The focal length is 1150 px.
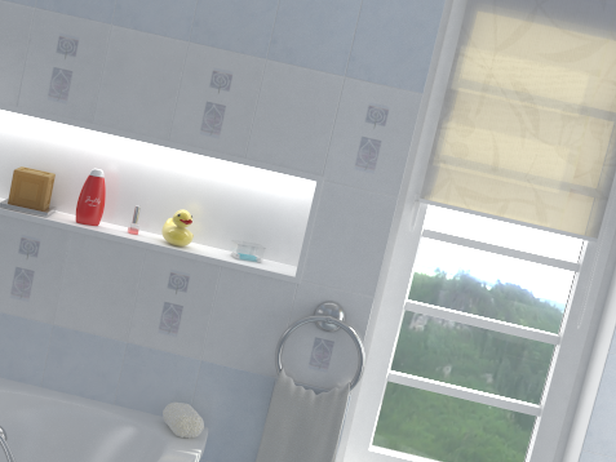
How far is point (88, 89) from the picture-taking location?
3.66m

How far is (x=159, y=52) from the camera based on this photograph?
3.63 metres

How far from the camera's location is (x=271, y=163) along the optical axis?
366cm

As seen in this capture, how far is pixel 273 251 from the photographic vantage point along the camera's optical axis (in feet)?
12.7

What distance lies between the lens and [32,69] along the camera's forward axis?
366cm

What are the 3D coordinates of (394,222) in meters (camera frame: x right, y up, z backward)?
(0.29, 0.03, -3.87)

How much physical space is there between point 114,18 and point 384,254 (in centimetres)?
114

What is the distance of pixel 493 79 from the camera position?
3.76m

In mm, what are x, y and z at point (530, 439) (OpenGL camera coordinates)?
(757, -712, -3927)

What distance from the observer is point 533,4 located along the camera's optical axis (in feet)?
12.2

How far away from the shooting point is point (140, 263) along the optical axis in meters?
3.72

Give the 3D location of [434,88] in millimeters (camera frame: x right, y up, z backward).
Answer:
(415, 469, -3787)

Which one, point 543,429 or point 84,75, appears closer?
point 84,75

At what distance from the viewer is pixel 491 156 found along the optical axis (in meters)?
3.79

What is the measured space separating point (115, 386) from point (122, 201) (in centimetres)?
63

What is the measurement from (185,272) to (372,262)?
61 centimetres

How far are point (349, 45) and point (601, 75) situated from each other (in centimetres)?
83

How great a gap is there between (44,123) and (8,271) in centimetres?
52

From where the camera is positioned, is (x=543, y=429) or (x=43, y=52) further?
(x=543, y=429)

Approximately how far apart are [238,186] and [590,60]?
48.1 inches

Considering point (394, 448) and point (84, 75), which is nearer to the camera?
point (84, 75)
